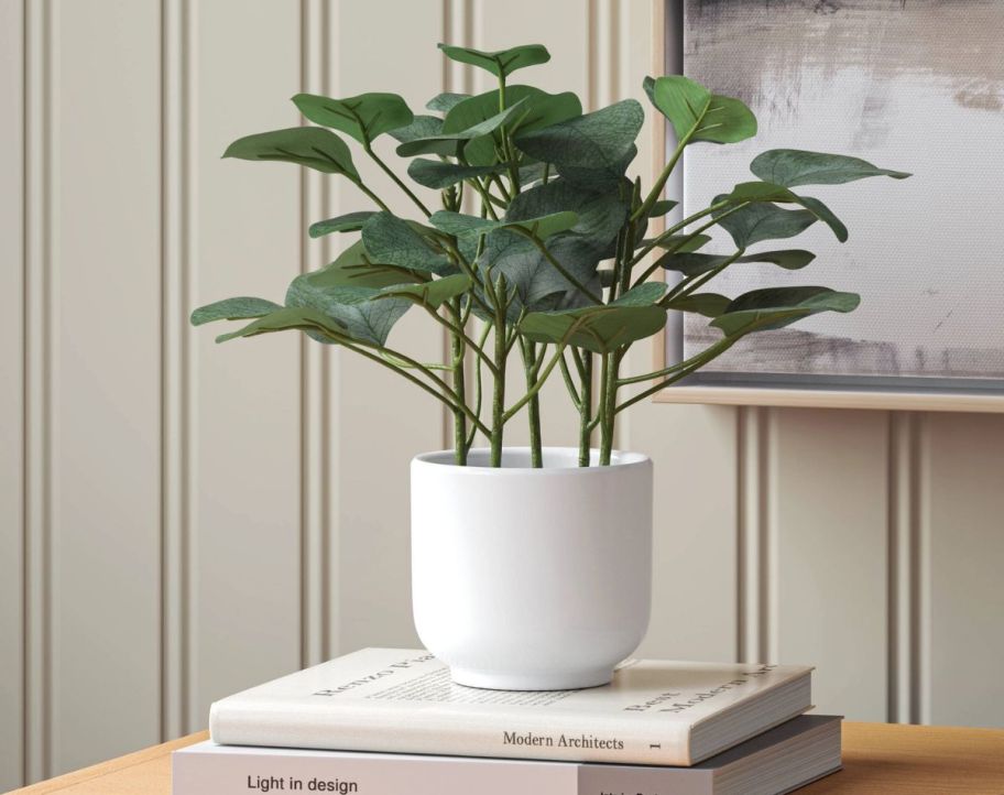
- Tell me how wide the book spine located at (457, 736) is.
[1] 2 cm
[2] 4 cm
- [1]
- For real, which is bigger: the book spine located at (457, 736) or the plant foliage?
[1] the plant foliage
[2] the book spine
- [1]
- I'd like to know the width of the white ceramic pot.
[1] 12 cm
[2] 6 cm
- [1]
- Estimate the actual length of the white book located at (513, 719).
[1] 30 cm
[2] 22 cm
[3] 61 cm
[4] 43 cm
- [1]
